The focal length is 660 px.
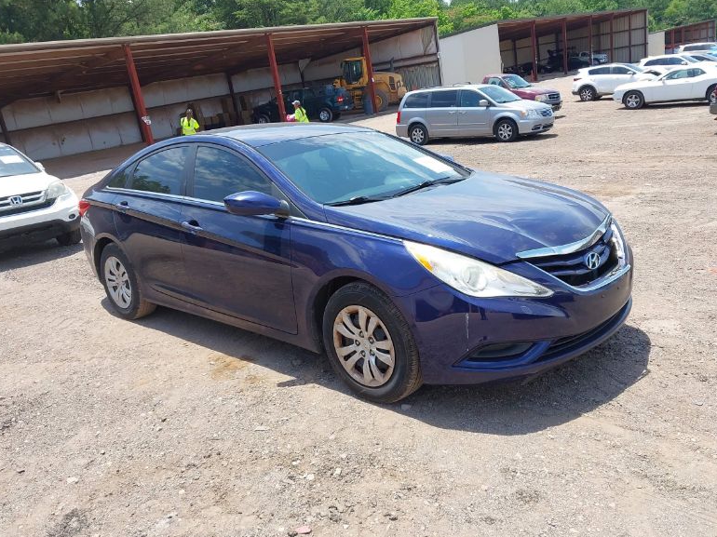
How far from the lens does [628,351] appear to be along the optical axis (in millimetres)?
4377

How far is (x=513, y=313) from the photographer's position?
350cm

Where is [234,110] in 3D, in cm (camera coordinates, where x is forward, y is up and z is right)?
(3830, 924, -726)

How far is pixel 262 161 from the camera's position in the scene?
15.1ft

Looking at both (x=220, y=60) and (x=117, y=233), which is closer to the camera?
(x=117, y=233)

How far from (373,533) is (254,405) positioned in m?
1.55

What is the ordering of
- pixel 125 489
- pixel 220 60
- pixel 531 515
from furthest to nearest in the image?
pixel 220 60
pixel 125 489
pixel 531 515

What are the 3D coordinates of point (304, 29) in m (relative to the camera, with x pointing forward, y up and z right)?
(26.64, 9.70, -2.17)

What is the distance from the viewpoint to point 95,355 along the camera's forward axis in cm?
542

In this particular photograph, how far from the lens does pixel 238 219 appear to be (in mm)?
4611

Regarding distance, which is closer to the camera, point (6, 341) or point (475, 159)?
point (6, 341)

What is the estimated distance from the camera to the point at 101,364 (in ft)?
17.1

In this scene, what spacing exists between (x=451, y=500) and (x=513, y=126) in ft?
52.6

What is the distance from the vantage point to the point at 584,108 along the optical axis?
24843 millimetres

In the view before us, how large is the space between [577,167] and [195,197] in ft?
29.8

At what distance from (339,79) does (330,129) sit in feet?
99.6

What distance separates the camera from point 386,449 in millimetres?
3536

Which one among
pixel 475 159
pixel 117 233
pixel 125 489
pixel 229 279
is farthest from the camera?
pixel 475 159

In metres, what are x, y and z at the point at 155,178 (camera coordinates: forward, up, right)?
(5.50, 0.76, -1.71)

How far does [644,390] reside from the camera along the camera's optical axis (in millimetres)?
3856

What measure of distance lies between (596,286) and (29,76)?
2606 centimetres

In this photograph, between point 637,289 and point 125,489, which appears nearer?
point 125,489

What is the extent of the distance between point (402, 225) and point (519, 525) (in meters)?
1.75
